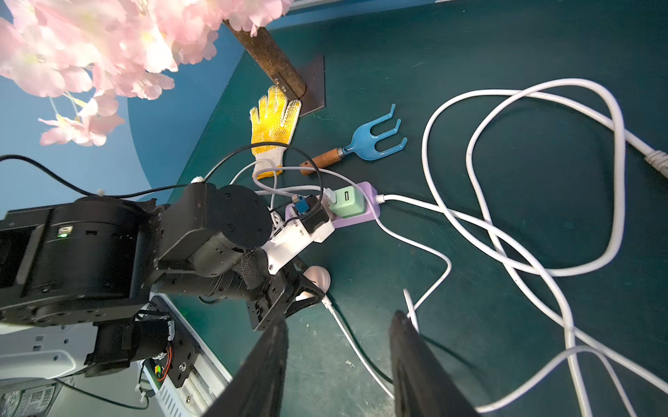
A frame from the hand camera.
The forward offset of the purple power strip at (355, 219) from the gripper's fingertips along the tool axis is 9.6 in.
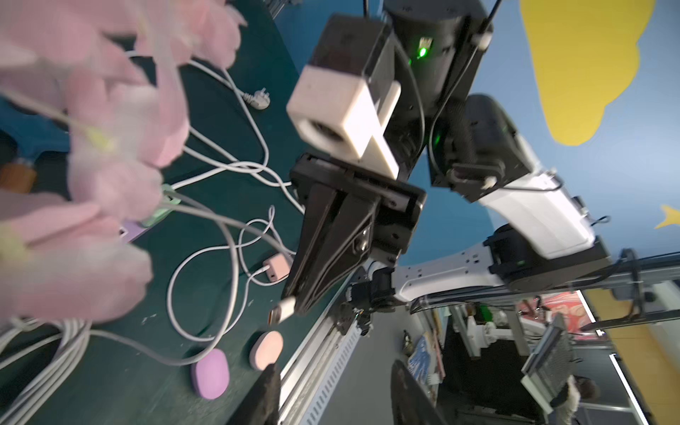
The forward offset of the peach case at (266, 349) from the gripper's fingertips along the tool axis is 7.9 in.
